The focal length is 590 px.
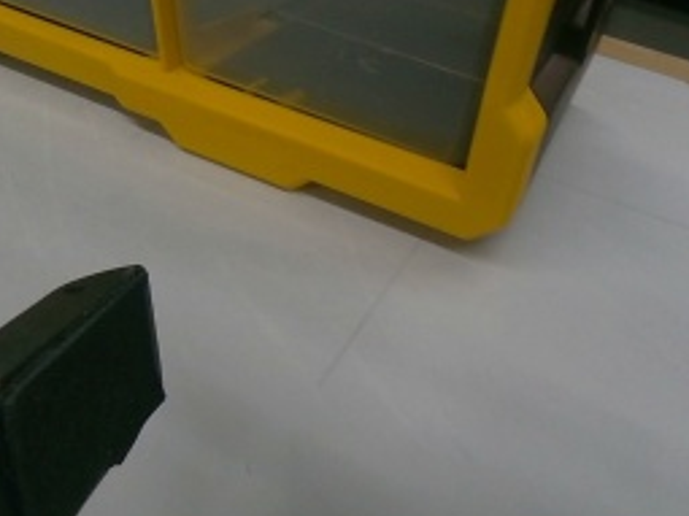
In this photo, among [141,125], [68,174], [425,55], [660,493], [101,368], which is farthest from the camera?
[141,125]

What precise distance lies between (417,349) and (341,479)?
0.045 m

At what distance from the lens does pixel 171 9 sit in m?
0.209

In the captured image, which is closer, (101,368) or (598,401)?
(101,368)

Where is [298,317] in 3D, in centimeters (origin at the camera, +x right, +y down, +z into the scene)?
(-1.3, 1.7, 17.4)

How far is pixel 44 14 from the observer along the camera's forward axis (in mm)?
244

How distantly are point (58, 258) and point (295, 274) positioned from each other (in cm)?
7.1

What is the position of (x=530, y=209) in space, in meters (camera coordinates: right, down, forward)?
(0.072, -0.019, 0.220)

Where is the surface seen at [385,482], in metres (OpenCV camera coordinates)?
(0.010, 0.053, 0.138)

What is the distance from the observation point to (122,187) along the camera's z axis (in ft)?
0.696

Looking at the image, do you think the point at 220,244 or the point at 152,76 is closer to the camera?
the point at 220,244

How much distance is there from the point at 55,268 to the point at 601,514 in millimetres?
165

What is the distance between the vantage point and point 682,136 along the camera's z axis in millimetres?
272

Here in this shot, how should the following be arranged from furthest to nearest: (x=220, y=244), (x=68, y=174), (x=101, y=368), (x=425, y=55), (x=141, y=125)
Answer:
(x=141, y=125) → (x=68, y=174) → (x=220, y=244) → (x=425, y=55) → (x=101, y=368)

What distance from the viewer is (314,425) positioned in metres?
0.148

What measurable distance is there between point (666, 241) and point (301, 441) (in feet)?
0.509

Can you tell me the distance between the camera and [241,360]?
16.1 cm

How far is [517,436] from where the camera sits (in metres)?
0.148

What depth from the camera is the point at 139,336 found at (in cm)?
7.9

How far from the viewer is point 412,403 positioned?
0.154 m

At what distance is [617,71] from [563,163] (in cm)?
12.0

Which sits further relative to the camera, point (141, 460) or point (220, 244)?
point (220, 244)

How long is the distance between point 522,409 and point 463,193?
6.6 centimetres
